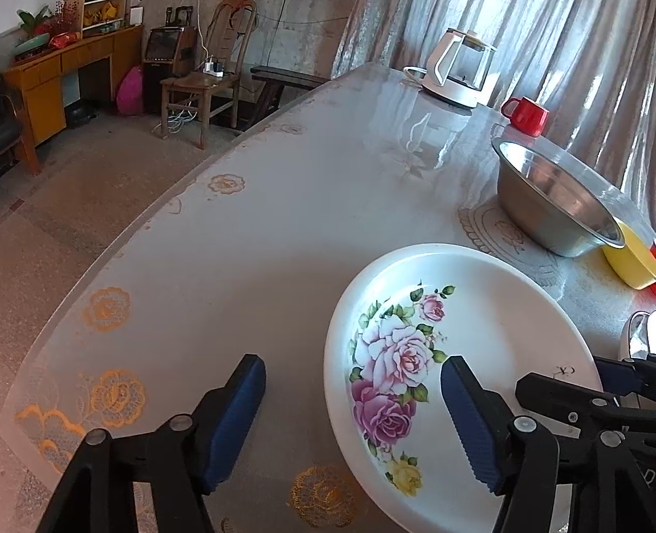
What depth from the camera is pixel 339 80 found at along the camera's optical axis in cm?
49.4

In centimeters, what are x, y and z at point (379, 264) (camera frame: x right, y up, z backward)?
(2.3, 0.1, -14.0)

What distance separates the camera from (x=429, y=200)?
0.822 ft

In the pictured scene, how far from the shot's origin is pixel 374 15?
1.395 meters

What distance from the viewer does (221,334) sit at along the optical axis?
0.135 metres

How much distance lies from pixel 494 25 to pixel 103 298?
201.2 centimetres

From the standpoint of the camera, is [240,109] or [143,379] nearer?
[143,379]

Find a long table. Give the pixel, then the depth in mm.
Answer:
[263, 246], 177 mm

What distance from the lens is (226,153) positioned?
0.240 m

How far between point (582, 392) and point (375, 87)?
1.857 feet

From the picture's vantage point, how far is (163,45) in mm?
1661

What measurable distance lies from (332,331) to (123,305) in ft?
0.341

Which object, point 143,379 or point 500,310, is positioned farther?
point 500,310

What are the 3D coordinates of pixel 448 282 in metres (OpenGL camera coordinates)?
(0.064, -0.008, -0.161)

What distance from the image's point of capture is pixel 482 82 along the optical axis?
1.826 feet

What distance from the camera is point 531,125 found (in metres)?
0.606

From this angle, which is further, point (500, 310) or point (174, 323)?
point (500, 310)

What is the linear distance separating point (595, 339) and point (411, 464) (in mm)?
196
